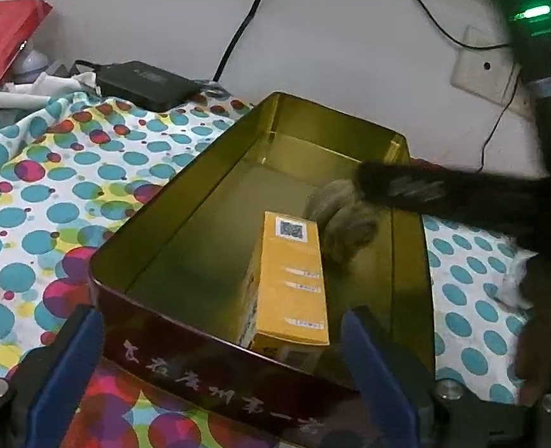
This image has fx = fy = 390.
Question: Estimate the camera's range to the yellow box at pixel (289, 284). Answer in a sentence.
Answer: The camera is separated from the yellow box at pixel (289, 284) by 0.169 m.

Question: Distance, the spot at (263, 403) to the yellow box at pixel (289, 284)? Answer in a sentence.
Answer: In the real scene, the spot at (263, 403) and the yellow box at pixel (289, 284) are separated by 0.053 m, point to point.

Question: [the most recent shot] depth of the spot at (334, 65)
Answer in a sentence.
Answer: The spot at (334, 65) sits 0.483 m from the camera.

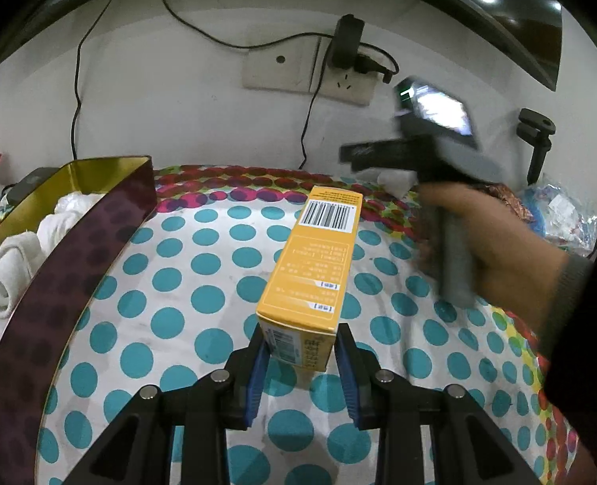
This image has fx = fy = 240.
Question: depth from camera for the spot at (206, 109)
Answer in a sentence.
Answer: The distance between the lens and the spot at (206, 109) is 0.280 m.

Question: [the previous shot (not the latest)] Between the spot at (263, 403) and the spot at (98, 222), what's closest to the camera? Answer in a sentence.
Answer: Of the two, the spot at (263, 403) and the spot at (98, 222), the one nearest the camera is the spot at (263, 403).

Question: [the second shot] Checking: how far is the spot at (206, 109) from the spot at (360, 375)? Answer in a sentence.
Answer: The Euclidean distance from the spot at (206, 109) to the spot at (360, 375) measures 0.343 m.

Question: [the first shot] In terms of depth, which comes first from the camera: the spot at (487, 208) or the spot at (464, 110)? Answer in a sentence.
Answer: Between the spot at (464, 110) and the spot at (487, 208), the nearer to the camera turns out to be the spot at (487, 208).

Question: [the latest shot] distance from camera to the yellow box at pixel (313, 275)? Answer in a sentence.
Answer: The yellow box at pixel (313, 275) is at a depth of 0.091 m.

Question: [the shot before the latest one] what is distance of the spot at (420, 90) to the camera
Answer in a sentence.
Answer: By my estimate, the spot at (420, 90) is 0.485 m from the camera.

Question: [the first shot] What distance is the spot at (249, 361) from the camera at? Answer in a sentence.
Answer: The estimated depth of the spot at (249, 361) from the camera is 0.139 m.

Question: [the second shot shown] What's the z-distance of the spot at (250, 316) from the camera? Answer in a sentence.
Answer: Seen from the camera, the spot at (250, 316) lies at a depth of 0.154 m.

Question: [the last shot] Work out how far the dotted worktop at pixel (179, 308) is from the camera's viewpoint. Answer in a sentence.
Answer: The dotted worktop at pixel (179, 308) has a depth from the camera of 0.148 m.

